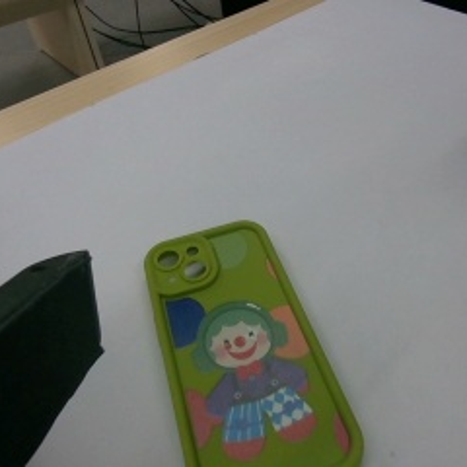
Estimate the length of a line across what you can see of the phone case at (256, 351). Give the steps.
True size: about 7.5 cm
Endpoints: (166, 371), (316, 339)
Size in the image = sqrt((316 - 166)^2 + (371 - 339)^2) = 153 px
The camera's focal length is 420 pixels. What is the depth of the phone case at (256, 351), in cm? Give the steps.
Distance from the camera = focal length * true size / size in the image = 420 * 7.5 / 153 = 20.6 cm
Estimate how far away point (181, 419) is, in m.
0.19
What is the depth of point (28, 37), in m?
2.04
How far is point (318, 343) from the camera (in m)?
0.21
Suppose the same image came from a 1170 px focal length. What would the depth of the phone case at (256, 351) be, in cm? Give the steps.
Distance from the camera = focal length * true size / size in the image = 1170 * 7.5 / 153 = 57.4 cm
